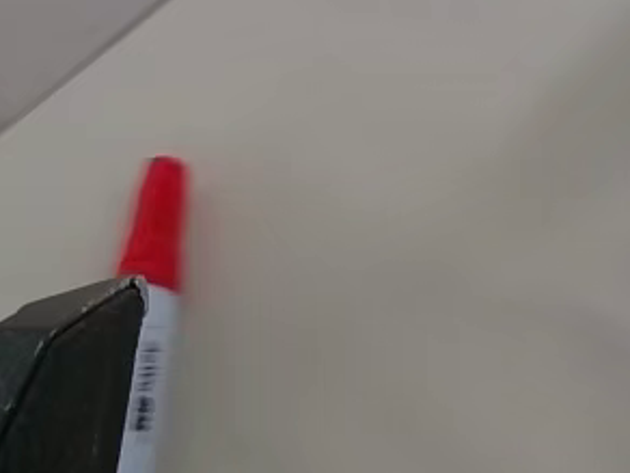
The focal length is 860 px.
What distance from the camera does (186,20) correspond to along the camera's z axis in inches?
8.72

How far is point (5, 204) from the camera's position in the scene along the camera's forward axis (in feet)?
0.66

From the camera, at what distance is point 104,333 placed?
8.9 cm

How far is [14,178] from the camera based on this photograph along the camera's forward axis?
0.21 meters

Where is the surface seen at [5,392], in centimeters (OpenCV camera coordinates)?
(-2.5, 1.3, 7.0)

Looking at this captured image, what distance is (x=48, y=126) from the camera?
21.2 cm

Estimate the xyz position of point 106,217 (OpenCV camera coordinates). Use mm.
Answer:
(-46, -4, 194)

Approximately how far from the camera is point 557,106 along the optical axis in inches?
7.27

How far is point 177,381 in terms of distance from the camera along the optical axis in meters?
0.17

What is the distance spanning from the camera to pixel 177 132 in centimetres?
20.3

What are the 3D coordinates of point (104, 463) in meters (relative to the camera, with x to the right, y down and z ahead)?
(-0.021, 0.023, 0.087)

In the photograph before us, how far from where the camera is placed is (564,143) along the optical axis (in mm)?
180
